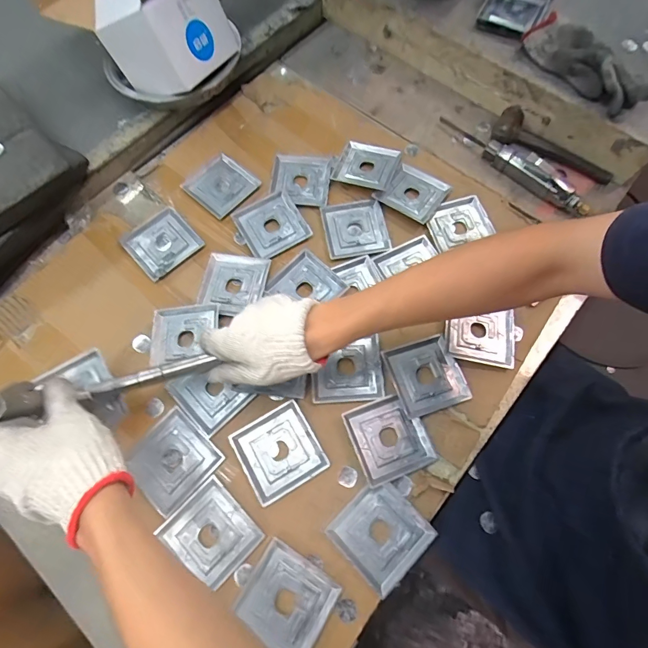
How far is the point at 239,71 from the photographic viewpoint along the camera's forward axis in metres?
0.652

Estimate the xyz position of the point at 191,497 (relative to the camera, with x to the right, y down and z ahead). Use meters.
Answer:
(-0.153, 0.201, 0.441)

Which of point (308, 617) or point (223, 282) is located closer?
point (308, 617)

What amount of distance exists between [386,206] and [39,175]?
0.464 meters

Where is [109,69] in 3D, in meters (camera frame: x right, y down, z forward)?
(-0.343, -0.407, 0.609)

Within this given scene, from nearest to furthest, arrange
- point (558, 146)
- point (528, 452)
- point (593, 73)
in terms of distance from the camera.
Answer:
point (528, 452)
point (593, 73)
point (558, 146)

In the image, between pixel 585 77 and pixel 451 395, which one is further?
pixel 585 77

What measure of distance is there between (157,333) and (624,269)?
19.57 inches

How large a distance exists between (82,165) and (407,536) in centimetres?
65.2

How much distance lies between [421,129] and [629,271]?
0.461m

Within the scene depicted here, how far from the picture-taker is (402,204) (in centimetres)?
56.2

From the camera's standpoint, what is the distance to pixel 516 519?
0.433m

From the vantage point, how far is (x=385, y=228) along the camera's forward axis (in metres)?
0.559

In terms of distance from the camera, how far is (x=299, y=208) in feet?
1.860

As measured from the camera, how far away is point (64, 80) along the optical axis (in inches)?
25.56

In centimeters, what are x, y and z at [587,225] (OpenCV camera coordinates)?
(21.6, -8.0, 31.1)

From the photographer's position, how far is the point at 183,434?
0.463 metres

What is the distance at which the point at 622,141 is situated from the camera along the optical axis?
0.529 m

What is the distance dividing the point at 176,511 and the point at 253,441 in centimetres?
11.3

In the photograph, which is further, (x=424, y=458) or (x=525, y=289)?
(x=424, y=458)

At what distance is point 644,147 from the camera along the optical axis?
520mm

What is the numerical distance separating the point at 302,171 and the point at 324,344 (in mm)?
334

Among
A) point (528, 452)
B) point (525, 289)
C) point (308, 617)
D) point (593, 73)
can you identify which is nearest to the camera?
point (525, 289)
